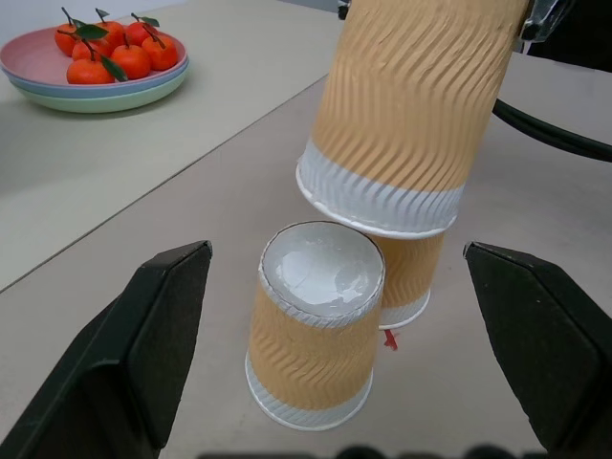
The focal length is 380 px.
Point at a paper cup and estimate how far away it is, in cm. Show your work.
Position in the image: (309, 363)
Opposite edges: (252, 317), (375, 334)
Apparent size = √((375 − 252)² + (334 − 317)²) = 124 px
Real size ≈ 5.4 cm
Depth = focal length × real size ÷ apparent size = 380 × 5.4 ÷ 124 = 16.5 cm
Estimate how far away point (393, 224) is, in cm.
15.0
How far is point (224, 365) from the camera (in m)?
0.21
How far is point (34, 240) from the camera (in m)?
0.27
